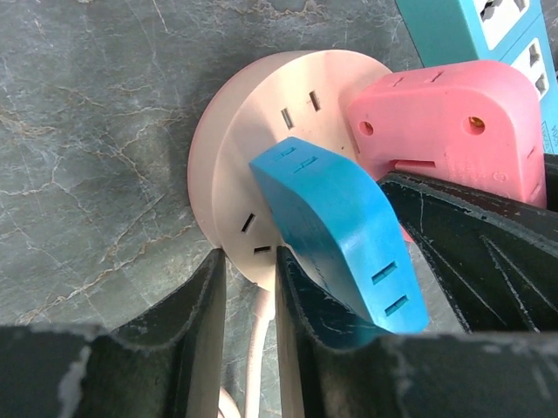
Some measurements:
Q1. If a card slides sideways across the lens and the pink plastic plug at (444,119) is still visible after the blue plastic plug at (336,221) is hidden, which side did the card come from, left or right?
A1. left

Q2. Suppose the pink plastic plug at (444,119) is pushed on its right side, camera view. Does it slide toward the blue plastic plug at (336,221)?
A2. yes

